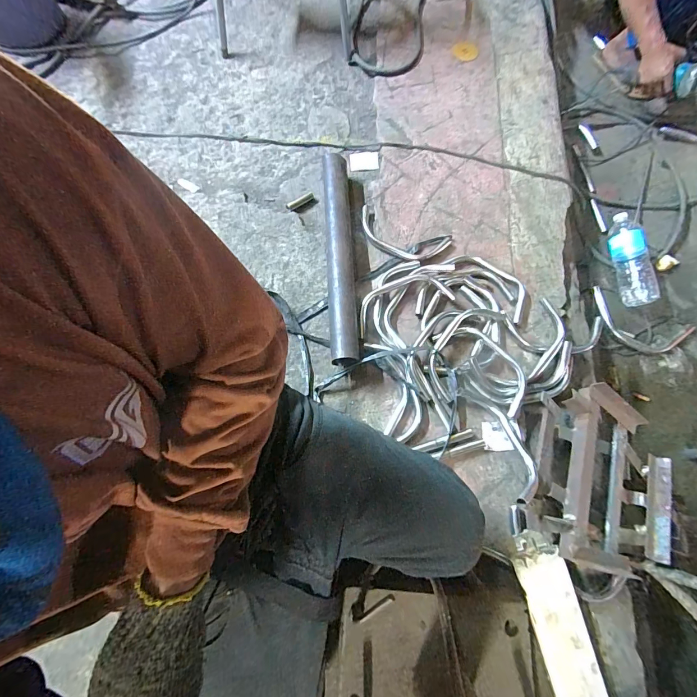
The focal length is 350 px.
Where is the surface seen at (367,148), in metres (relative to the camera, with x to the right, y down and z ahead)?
(0.051, -0.538, 0.951)

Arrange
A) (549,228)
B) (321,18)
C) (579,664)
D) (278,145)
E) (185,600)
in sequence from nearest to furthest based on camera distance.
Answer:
(185,600) → (579,664) → (549,228) → (278,145) → (321,18)

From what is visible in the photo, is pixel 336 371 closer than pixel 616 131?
Yes

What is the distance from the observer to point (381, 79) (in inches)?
39.86

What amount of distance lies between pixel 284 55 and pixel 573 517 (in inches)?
54.07

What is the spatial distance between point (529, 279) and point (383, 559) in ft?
2.237

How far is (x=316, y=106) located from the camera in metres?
1.002

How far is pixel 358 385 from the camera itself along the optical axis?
2.485 feet

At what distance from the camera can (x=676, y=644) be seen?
2.407 feet

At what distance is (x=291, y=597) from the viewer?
44.4 cm

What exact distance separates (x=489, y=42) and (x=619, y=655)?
4.949 ft

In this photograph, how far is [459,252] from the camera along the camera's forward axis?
83.8 centimetres

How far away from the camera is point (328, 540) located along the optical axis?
1.443 feet

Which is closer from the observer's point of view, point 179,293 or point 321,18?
point 179,293

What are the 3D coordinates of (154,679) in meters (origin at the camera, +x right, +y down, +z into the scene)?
(-0.133, 0.227, 0.241)

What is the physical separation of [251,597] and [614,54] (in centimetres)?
178.4

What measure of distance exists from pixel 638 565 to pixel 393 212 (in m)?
0.900

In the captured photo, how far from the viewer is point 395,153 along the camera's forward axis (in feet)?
3.041

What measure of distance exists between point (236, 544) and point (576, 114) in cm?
147.9

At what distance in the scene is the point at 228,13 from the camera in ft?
3.685

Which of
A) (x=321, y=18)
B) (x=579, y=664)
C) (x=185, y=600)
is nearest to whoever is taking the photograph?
(x=185, y=600)

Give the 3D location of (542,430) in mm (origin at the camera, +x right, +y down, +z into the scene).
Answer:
(383, 163, 697)

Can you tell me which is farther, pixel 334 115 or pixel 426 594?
pixel 334 115
